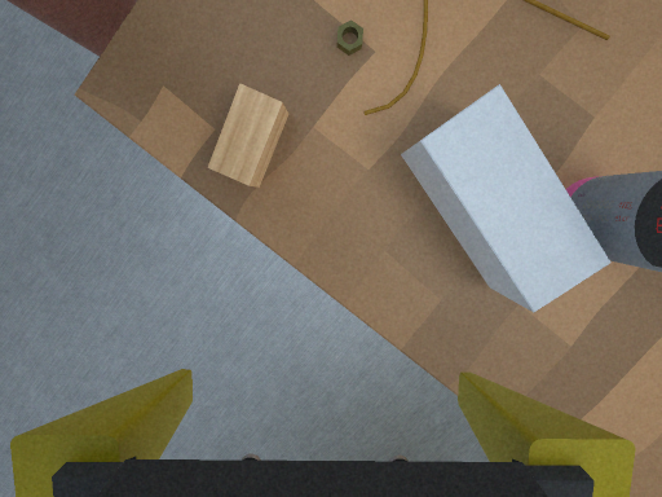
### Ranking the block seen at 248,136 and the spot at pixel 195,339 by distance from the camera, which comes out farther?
Seen from the camera, of the block seen at 248,136 and the spot at pixel 195,339 the further one is the spot at pixel 195,339.

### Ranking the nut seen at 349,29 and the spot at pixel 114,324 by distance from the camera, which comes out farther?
Seen from the camera, of the nut seen at 349,29 and the spot at pixel 114,324 the further one is the spot at pixel 114,324.

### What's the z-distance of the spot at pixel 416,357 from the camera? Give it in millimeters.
The estimated depth of the spot at pixel 416,357 from the camera is 328mm.

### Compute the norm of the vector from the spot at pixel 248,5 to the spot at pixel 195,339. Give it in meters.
The spot at pixel 248,5 and the spot at pixel 195,339 are 0.990m apart.

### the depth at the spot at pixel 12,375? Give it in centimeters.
Along the camera's viewing axis, the spot at pixel 12,375 is 112.6cm out.

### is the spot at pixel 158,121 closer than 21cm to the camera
no

